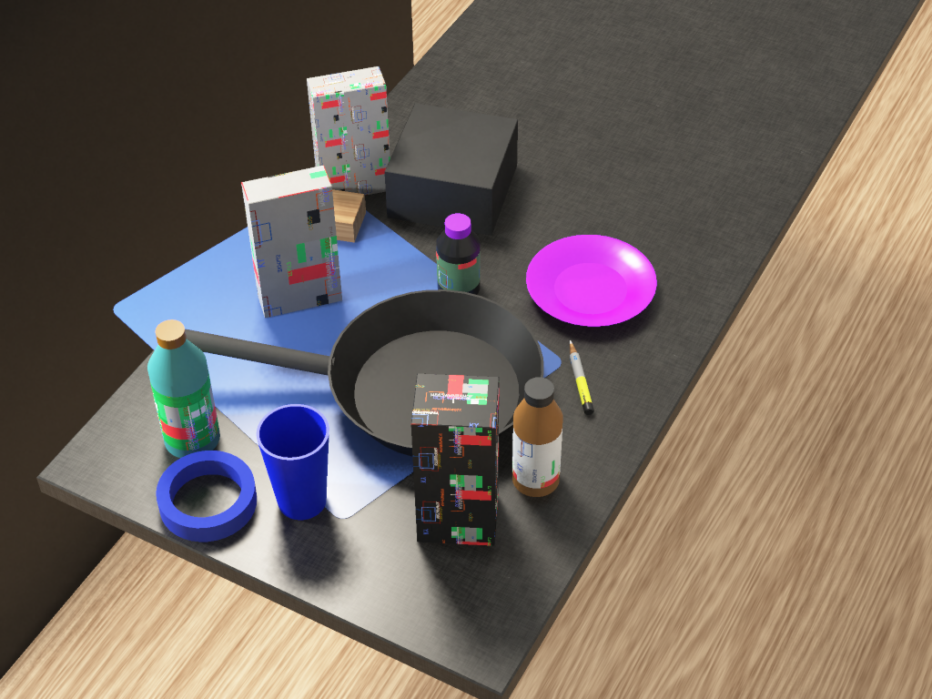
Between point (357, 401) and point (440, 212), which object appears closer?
point (357, 401)

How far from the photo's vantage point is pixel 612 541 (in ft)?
8.723

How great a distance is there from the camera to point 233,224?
264.0cm

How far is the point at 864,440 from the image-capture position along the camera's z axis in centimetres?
279.9

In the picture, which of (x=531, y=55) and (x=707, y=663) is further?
(x=707, y=663)

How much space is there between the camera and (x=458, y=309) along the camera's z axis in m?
1.875

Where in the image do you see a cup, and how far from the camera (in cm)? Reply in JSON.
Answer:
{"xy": [301, 473], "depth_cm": 163.5}

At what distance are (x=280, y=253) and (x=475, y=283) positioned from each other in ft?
0.774

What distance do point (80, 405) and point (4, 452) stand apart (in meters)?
0.167

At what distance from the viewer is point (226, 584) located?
2606 mm

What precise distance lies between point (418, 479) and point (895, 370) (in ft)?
5.061

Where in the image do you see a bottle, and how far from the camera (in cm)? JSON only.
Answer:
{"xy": [182, 392], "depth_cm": 168.4}

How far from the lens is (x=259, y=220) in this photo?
1.795m

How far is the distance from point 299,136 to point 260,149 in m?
0.122

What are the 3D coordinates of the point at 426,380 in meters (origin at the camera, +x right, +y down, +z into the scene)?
(-0.039, 0.031, 1.582)

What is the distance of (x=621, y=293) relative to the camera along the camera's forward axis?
75.79 inches

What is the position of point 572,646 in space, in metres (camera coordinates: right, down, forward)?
(0.167, 0.464, 2.522)

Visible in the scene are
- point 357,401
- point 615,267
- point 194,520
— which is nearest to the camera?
point 194,520

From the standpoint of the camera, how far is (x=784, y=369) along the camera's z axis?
2915 millimetres
